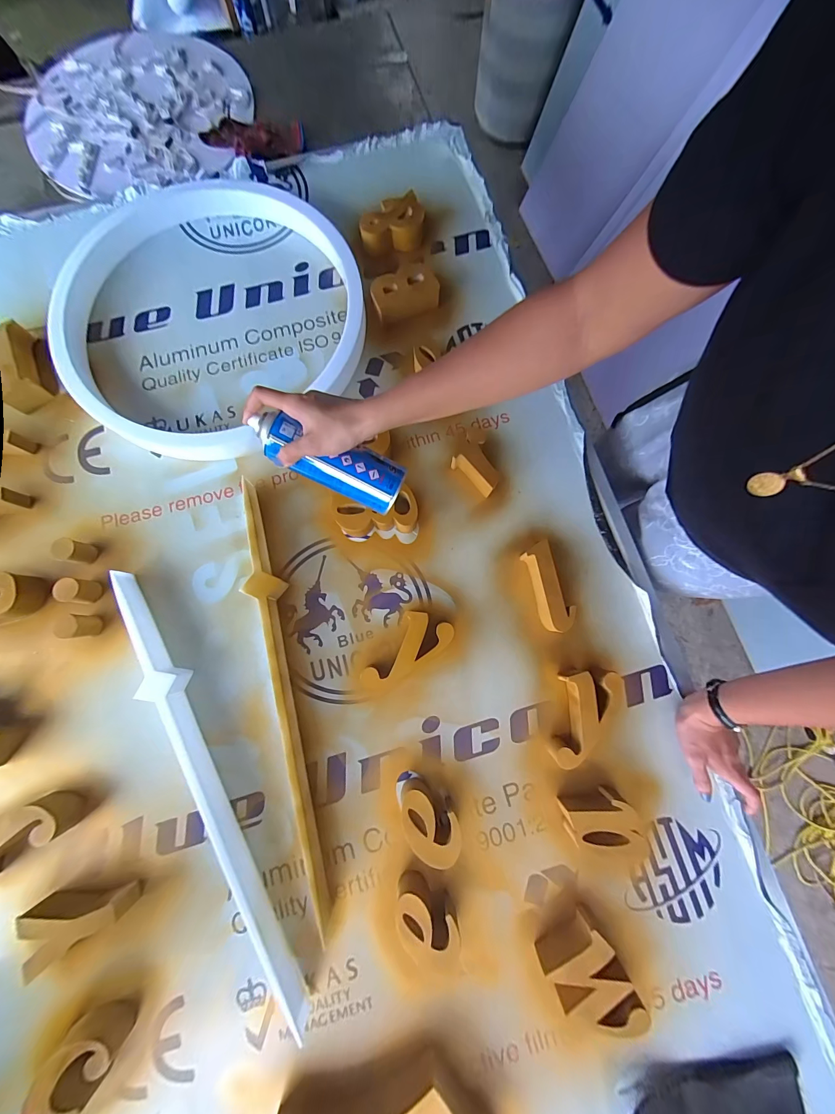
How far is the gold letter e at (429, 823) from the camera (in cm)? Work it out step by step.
Opposite edges: (415, 775), (439, 870)
Real span: about 12.4 cm
Span in the image = sqrt((439 - 415)^2 + (870 - 775)^2) = 98 px
Focal length: about 360 px
Depth = focal length * real span / span in the image = 360 * 12.4 / 98 = 45.6 cm
